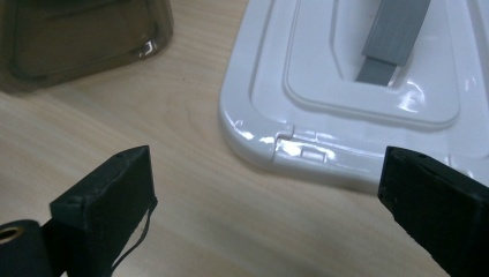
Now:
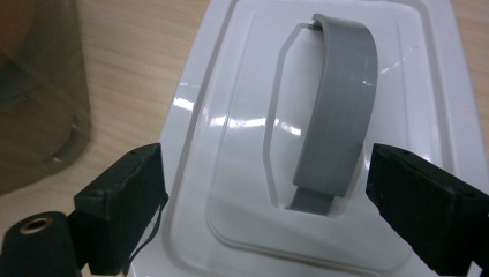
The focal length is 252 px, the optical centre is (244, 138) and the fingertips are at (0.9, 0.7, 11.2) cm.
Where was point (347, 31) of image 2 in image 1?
out of view
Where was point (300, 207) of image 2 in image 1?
[365, 77]
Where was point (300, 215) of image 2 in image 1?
[364, 86]
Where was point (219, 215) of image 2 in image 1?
[296, 75]
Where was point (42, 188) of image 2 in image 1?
[130, 72]
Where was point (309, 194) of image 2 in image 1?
[375, 65]
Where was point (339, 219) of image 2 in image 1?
[397, 91]
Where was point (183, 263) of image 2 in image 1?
[266, 117]
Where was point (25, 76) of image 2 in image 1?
out of view
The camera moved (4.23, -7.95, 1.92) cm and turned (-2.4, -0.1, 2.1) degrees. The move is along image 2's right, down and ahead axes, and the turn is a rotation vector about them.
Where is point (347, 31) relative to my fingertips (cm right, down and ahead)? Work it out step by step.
Match in image 1: out of view, so can't triangulate
Depth ≈ 12.1 cm
Right of the camera = (x - centre x) * depth / focal length = (347 - 244) * 12.1 / 252 = 4.9 cm
Down from the camera = (y - centre y) * depth / focal length = (31 - 138) * 12.1 / 252 = -5.1 cm
Offset = (right, down, depth) - fingertips = (4.9, -5.1, 12.1) - (0.9, 0.7, 11.2) = (4.0, -5.8, 0.9) cm
If I closed now, would that point be between the fingertips? no
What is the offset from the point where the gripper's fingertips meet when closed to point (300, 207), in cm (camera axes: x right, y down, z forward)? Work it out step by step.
Match in image 1: (365, 77)
Lens distortion: small
Corrected for the turn = (365, 77) rotated by (2.4, 0.1, -2.1) degrees = (364, 61)
Shift in y = 61 - 207 = -146 px
Pixels from centre = 61 - 138 = -77 px
Depth = (focal length * move down - pixels from centre * move ahead) / shift = (252 * (-7.95) - (-77) * 1.92) / (-146) = (-2003.4 - (-147.84)) / (-146) = -1855.56 / (-146) = 12.7 cm
Right of the camera = (x - centre x) * depth / focal length = (300 - 244) * 12.7 / 252 = 2.8 cm
Down from the camera = (y - centre y) * depth / focal length = (207 - 138) * 12.7 / 252 = 3.5 cm
Offset = (right, down, depth) - fingertips = (2.8, 3.5, 12.7) - (0.9, 0.7, 11.2) = (1.9, 2.8, 1.5) cm
If I closed now, would that point be between the fingertips? no
